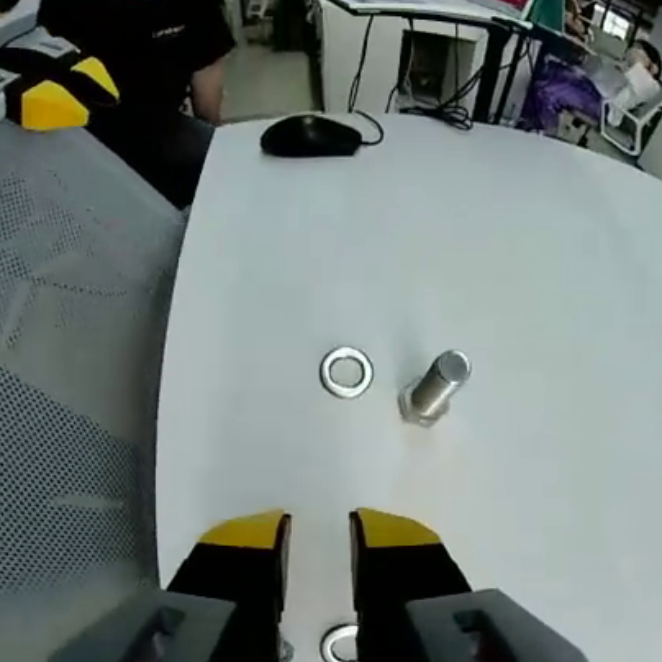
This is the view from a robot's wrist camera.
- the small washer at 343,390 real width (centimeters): 4
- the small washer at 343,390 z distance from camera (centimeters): 23
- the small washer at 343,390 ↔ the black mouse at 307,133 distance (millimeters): 289
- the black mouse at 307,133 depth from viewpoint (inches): 13
